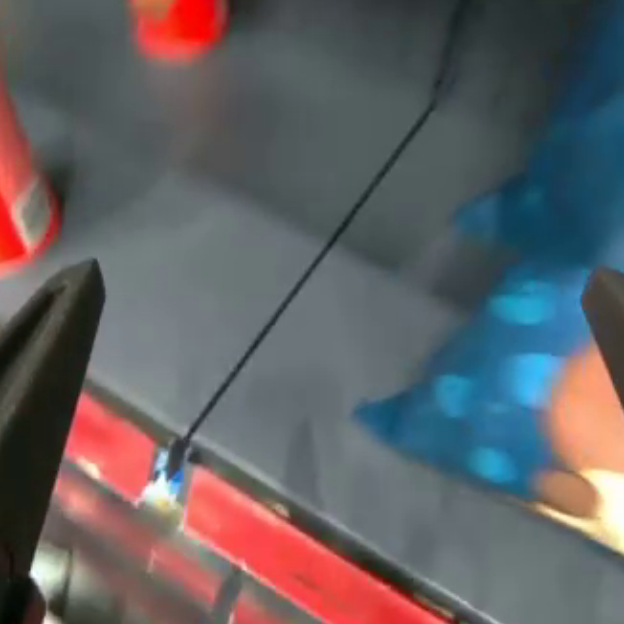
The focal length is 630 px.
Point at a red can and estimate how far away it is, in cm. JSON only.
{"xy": [184, 22], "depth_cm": 40.6}
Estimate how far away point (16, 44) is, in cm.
41.2
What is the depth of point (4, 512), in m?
0.079
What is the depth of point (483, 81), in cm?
38.5
